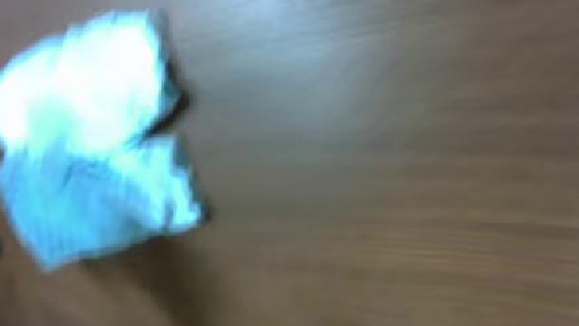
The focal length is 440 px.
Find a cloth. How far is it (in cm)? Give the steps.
Location: (94, 179)
Edges: (57, 37), (117, 248)
Span in pixels = sqrt((117 - 57)**2 + (248 - 37)**2) = 219 px
Physical span ~ 19.1 cm
Depth = focal length * physical span / span in pixels = 440 * 19.1 / 219 = 38.4 cm
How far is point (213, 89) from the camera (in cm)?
28.5
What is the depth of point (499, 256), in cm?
22.5
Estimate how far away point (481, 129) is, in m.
0.205
